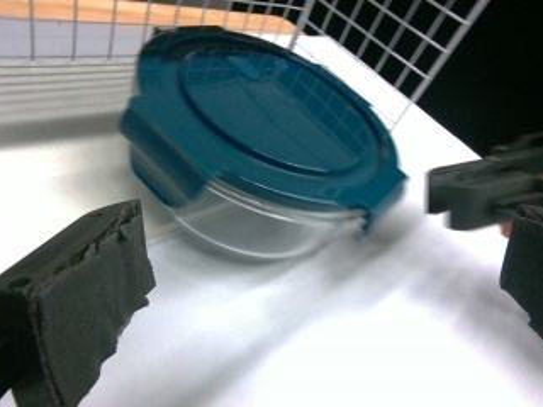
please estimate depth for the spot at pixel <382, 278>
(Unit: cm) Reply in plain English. I'd estimate 25.8 cm.
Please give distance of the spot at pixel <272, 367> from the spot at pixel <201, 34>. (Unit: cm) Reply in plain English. 19.5 cm
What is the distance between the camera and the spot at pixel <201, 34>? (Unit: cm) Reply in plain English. Roughly 22.6 cm from the viewpoint.
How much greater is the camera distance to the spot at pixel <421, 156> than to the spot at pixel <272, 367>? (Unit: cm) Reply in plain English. Roughly 23.0 cm farther from the camera.
